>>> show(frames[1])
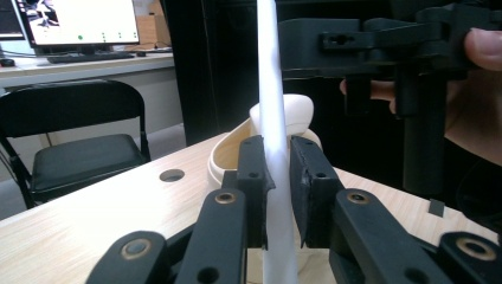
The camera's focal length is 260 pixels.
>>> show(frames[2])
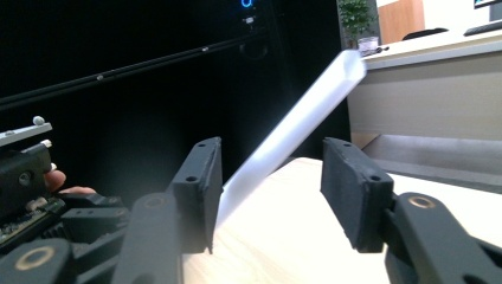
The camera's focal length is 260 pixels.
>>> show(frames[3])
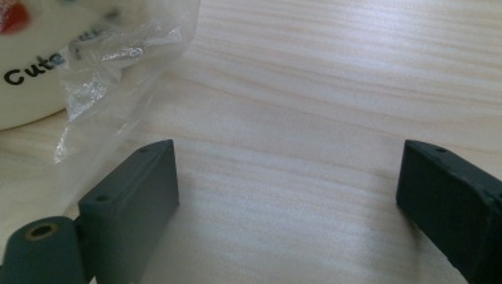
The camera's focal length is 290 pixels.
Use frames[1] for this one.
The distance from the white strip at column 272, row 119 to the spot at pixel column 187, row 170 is 17.7 inches.
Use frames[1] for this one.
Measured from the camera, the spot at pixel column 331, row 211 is 3.1 inches away.
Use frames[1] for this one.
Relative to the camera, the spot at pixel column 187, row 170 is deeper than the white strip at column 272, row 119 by 16.5 inches.
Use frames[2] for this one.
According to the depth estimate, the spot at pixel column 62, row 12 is 39.5 inches from the camera.
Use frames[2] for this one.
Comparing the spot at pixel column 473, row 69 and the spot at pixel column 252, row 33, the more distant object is the spot at pixel column 252, row 33.
